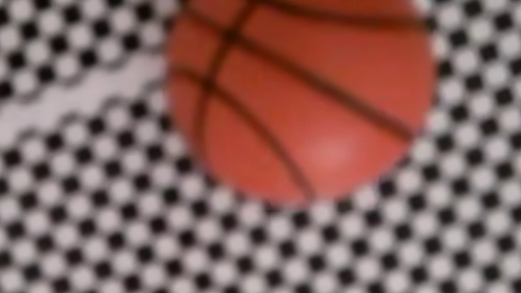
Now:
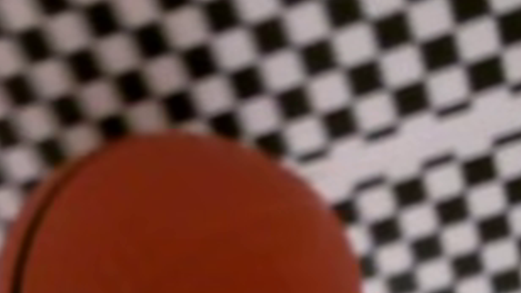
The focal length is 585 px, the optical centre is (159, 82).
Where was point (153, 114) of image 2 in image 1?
out of view
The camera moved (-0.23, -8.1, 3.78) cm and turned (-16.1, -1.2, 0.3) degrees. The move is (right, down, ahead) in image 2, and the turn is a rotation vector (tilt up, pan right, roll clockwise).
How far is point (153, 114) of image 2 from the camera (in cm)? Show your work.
Same point in image 1: out of view, so can't triangulate
Estimated depth ≈ 11.6 cm
